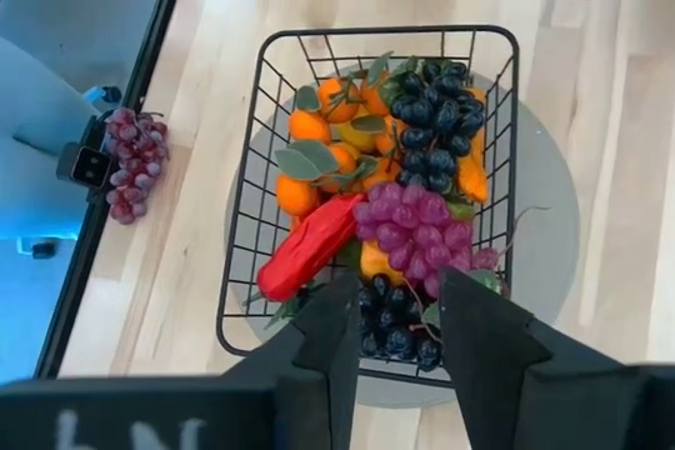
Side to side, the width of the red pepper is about 4.2 cm.
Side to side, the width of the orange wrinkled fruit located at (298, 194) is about 3.6 cm.
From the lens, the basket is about 45.2 cm away.
